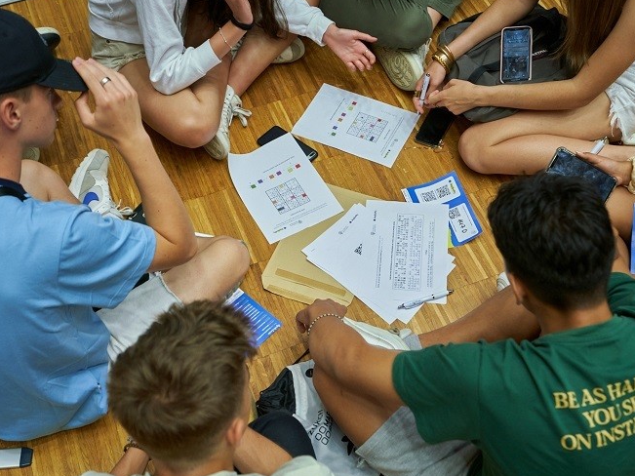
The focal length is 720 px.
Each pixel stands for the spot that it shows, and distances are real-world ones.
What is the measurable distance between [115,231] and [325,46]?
1600mm

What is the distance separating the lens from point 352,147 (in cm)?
260

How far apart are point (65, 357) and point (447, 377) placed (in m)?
0.91

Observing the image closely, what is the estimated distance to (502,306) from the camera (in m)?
1.92

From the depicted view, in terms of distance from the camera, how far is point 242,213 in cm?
245

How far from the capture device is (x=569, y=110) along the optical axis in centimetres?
244

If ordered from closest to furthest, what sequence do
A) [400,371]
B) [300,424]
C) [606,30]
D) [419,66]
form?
[400,371] < [300,424] < [606,30] < [419,66]

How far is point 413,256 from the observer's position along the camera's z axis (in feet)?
7.60

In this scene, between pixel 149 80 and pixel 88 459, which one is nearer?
pixel 88 459

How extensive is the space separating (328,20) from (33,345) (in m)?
1.56

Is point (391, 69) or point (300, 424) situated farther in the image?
point (391, 69)

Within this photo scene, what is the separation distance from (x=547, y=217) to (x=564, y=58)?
1277 millimetres

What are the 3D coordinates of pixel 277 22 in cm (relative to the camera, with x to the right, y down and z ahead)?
(-14, -77, 260)

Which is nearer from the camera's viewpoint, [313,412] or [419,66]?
[313,412]

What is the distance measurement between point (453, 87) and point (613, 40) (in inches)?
20.9

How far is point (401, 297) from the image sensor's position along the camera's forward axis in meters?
2.24

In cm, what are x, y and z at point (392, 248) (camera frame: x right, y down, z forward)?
(24, 3, 232)

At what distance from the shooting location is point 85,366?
6.06ft

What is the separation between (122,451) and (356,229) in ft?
3.20

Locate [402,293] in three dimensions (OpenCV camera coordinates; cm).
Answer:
(27, 17, 225)

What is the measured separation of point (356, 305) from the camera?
7.34 ft

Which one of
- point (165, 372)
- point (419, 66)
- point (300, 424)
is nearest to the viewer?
point (165, 372)

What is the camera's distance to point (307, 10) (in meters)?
2.59
